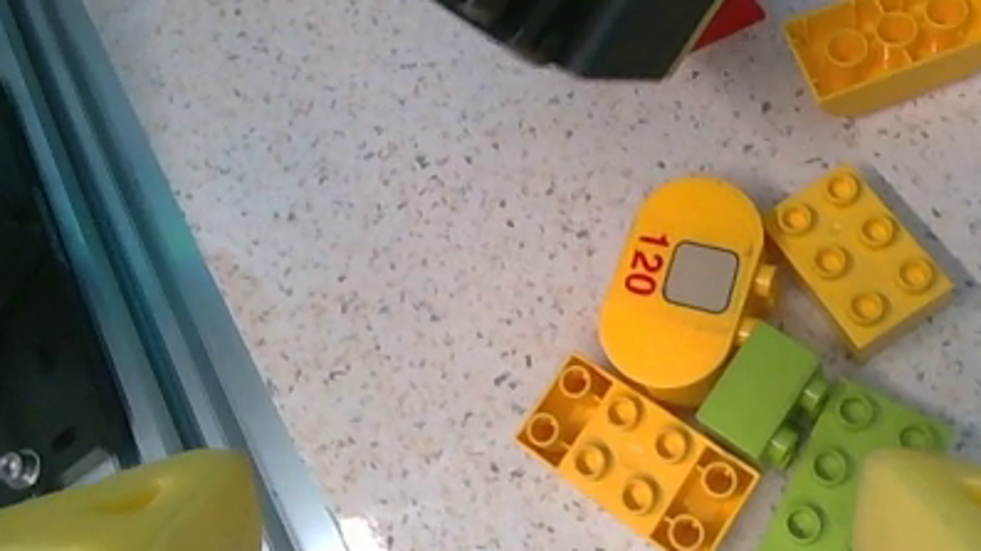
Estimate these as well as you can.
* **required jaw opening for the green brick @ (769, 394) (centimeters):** 2.7
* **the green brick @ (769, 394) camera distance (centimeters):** 25.2
